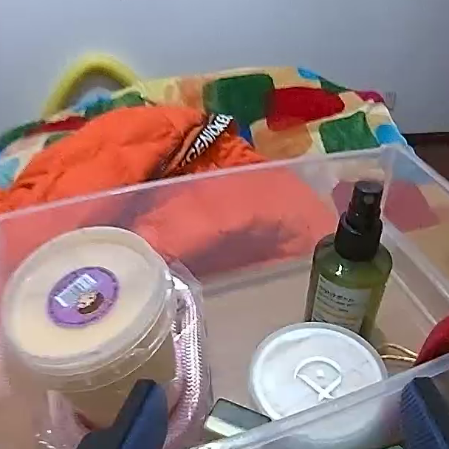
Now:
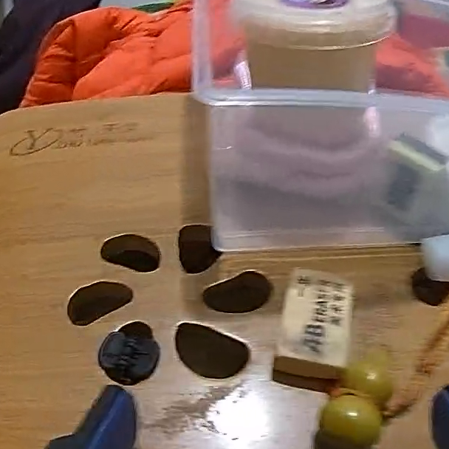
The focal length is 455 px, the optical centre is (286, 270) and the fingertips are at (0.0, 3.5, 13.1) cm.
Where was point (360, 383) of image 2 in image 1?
out of view
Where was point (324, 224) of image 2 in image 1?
out of view
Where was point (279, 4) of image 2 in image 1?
[46, 324]
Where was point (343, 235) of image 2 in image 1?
out of view
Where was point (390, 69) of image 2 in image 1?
[231, 234]
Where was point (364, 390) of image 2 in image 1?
out of view
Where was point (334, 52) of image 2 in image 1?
[108, 386]
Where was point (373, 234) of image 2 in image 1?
out of view
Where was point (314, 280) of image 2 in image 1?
out of view
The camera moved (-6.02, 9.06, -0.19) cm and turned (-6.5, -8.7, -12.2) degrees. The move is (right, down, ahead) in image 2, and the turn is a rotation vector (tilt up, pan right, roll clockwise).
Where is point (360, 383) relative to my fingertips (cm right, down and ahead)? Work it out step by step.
Same point in image 1: out of view, so can't triangulate
Estimated depth ≈ 13.6 cm
Right of the camera ≈ 2.3 cm
Down from the camera ≈ 3.5 cm
Offset = (right, down, depth) - fingertips = (2.3, 3.5, 13.6) - (0.0, 3.5, 13.1) = (2.3, 0.0, 0.5) cm
Between the fingers? maybe
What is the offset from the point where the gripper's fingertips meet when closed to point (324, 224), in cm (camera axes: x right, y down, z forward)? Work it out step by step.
Same point in image 1: out of view, so can't triangulate
Estimated depth ≈ 17.8 cm
Right of the camera = (x - centre x) × depth / focal length = (324 - 286) × 17.8 / 455 = 1.5 cm
Down from the camera = (y - centre y) × depth / focal length = (224 - 270) × 17.8 / 455 = -1.8 cm
Offset = (right, down, depth) - fingertips = (1.5, -1.8, 17.8) - (0.0, 3.5, 13.1) = (1.5, -5.3, 4.7) cm
Between the fingers? no
